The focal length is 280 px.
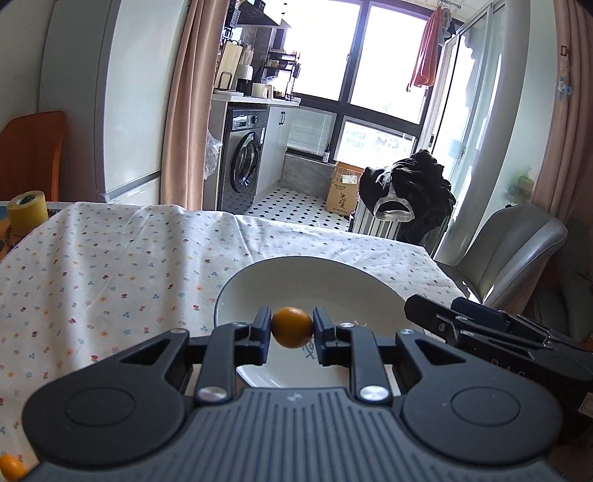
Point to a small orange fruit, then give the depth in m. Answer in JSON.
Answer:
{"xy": [292, 327], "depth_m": 0.130}

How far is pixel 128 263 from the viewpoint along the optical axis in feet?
1.011

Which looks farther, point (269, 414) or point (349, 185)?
point (349, 185)

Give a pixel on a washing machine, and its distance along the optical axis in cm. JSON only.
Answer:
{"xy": [242, 159], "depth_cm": 176.9}

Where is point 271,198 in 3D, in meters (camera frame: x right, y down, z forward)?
(-0.204, -0.454, 2.542)

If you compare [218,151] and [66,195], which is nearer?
[66,195]

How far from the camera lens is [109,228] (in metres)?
0.363

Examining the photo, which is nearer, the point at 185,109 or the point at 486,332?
the point at 486,332

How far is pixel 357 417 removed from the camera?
0.050m

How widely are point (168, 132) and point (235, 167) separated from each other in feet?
2.318

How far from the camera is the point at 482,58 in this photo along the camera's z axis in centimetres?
98.8

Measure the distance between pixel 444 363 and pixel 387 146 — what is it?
9.334 ft

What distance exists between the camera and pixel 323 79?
7.962 ft

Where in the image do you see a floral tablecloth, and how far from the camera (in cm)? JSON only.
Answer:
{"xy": [111, 267], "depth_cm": 29.3}

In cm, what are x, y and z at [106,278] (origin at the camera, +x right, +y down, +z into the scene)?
(-22.5, 3.8, 27.4)

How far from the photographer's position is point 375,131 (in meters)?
2.515

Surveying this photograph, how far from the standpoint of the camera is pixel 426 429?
0.043m

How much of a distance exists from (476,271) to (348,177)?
1559 mm

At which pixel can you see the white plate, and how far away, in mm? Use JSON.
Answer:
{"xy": [333, 281], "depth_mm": 325}

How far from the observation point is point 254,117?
1737mm

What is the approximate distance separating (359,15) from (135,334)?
3.052 meters
